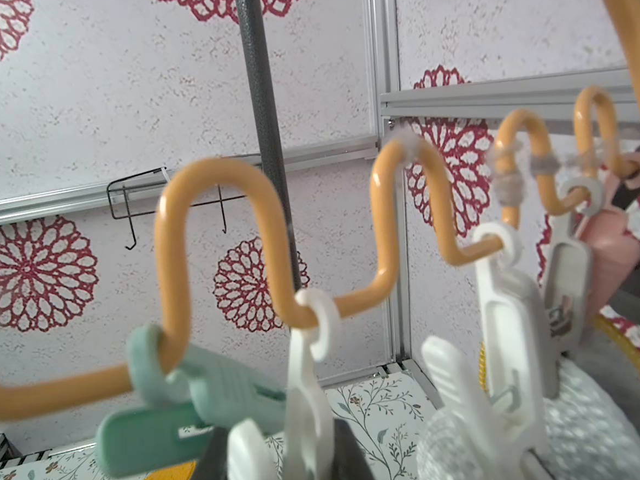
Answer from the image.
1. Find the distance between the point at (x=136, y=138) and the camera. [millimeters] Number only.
523
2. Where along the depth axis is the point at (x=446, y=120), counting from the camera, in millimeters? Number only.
479
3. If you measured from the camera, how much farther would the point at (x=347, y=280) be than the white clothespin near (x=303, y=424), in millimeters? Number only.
604
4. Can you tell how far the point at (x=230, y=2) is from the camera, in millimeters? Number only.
507
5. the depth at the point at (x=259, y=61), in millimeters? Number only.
243
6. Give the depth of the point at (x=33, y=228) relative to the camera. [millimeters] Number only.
521
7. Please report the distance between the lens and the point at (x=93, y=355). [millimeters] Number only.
603
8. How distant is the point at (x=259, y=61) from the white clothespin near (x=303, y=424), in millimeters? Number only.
225
